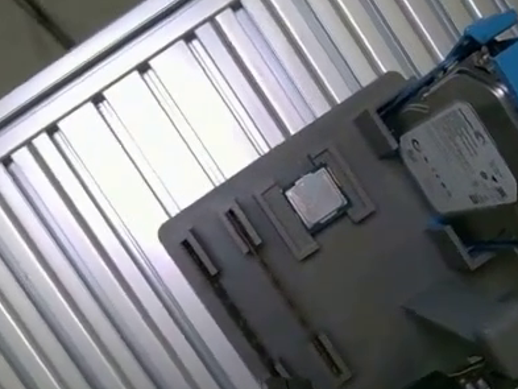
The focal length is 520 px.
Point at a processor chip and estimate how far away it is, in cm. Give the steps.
Position in the image: (316, 198)
Edge pixels: (303, 177), (331, 219)
Size in pixels = sqrt((331 - 303)^2 + (219 - 177)^2) = 50 px
True size ≈ 3.4 cm
Depth = focal length * true size / size in pixels = 520 * 3.4 / 50 = 35.4 cm
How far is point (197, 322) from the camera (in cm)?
37.5
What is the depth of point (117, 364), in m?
0.378
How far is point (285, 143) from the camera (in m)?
0.363
